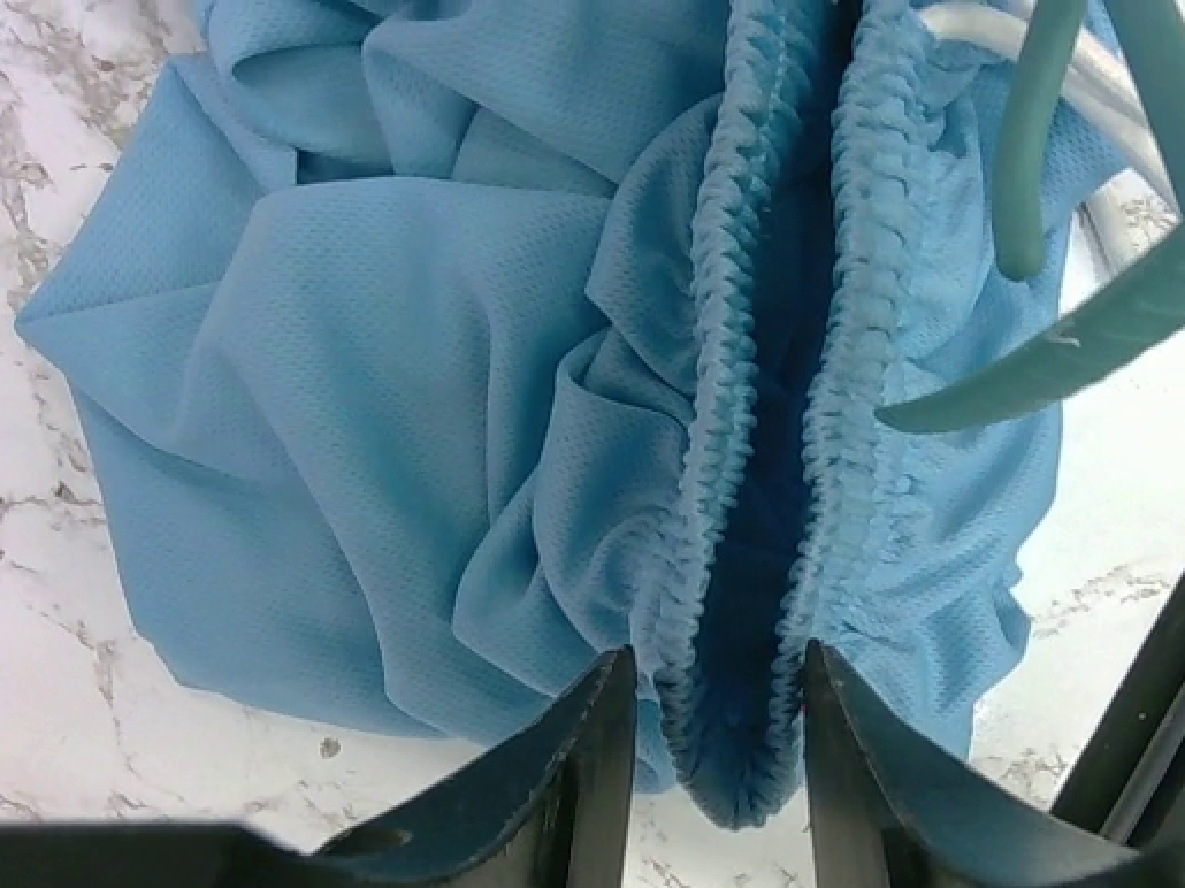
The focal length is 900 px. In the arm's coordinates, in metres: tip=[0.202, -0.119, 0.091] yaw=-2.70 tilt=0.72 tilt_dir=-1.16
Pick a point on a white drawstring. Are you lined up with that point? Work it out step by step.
White drawstring: pixel (1101, 93)
Going straight down, the gripper lands at: (718, 658)
Offset right in the picture ≈ 0.073 m
Offset up in the picture ≈ 0.100 m
Picture right, in the arm's axes = (cos(yaw), sin(yaw)) = (cos(-2.70), sin(-2.70)) = (-0.904, -0.427)
Picture up, in the arm's axes = (-sin(yaw), cos(yaw)) = (0.427, -0.904)
Move = offset right × picture right + offset up × picture up = 0.073 × (-0.904, -0.427) + 0.100 × (0.427, -0.904) = (-0.023, -0.122) m
Target = tip + move = (0.202, -0.119) + (-0.023, -0.122) = (0.179, -0.241) m
Distance to move = √((-0.023)² + (-0.122)²) = 0.124 m
Lined up (within 0.02 m)? 0.124 ≥ 0.02, so no
